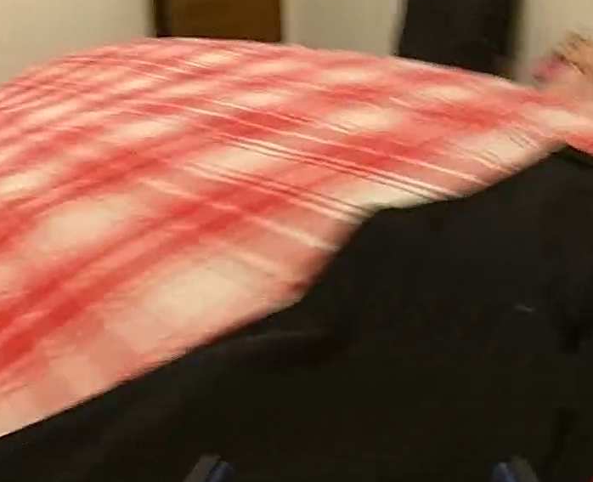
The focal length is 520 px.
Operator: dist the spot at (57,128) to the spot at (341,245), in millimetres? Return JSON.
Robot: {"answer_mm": 529}
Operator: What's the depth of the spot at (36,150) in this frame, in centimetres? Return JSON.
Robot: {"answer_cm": 59.7}
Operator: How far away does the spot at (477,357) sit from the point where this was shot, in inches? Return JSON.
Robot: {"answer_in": 9.6}
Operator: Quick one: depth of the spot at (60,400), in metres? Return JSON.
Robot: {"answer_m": 0.238}
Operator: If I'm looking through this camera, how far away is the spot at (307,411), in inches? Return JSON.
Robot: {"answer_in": 8.7}
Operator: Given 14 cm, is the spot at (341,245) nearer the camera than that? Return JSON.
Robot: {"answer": false}
